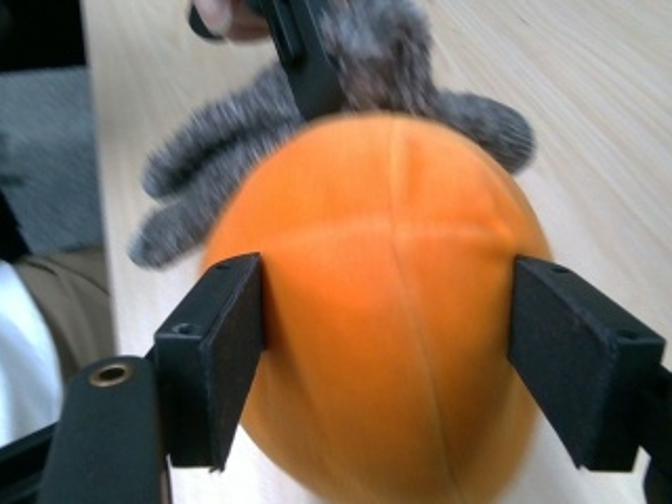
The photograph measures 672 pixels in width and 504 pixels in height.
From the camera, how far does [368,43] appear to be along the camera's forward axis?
12.9 centimetres

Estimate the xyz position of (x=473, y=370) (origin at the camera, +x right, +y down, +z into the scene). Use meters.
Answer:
(0.028, 0.024, 0.092)

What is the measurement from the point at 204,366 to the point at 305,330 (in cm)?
2.9

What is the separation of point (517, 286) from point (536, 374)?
18 millimetres

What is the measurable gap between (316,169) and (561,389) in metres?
0.063

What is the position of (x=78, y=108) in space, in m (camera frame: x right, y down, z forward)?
(-0.770, -0.431, 1.365)

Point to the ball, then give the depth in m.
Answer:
[389,274], 0.089 m

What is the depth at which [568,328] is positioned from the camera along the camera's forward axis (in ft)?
0.249

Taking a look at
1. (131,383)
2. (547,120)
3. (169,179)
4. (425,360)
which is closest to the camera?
(131,383)

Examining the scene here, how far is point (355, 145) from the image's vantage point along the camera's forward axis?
0.322ft

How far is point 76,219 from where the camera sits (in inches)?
44.42

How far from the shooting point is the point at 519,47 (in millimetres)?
355

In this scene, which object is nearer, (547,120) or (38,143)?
(547,120)

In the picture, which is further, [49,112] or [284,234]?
[49,112]

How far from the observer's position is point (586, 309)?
2.88 inches

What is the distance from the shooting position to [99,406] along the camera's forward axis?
0.192ft

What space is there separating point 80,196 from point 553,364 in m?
1.303

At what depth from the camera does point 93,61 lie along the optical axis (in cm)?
36.2
